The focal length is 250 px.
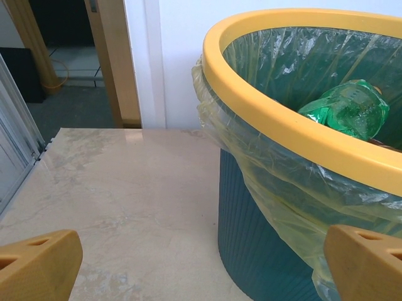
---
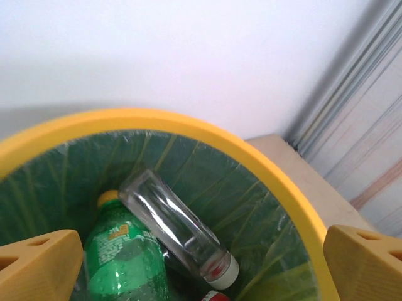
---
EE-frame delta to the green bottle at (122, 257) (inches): left: 2.3, down: 3.4, forward: 2.4
